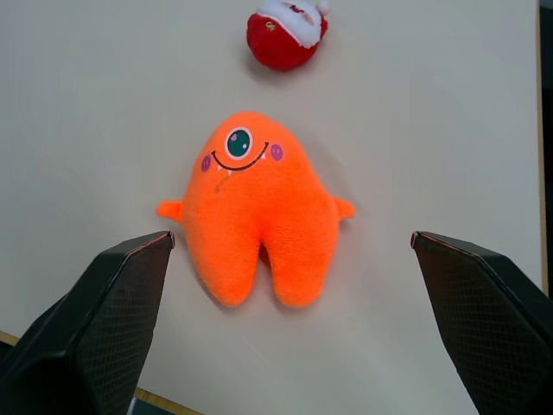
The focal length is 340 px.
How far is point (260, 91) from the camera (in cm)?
28.1
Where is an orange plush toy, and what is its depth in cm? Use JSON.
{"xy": [257, 216], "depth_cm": 19.6}
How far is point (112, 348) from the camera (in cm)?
6.5
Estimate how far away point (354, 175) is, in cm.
24.6
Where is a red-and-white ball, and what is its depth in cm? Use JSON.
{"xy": [285, 35], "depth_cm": 25.0}
